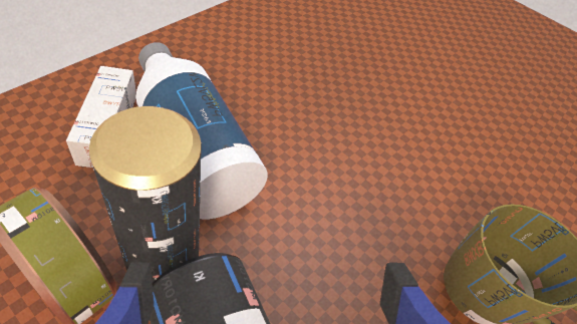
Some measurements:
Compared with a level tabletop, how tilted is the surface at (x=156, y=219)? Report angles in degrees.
90 degrees
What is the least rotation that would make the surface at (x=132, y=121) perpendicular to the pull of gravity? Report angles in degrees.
0 degrees
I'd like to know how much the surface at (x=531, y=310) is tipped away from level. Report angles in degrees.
88 degrees
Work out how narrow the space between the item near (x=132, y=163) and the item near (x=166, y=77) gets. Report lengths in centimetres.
0.4 cm
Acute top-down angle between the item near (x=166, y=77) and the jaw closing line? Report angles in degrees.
64 degrees
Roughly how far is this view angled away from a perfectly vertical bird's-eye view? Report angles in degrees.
40 degrees
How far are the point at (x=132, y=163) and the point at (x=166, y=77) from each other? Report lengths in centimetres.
15.7 cm
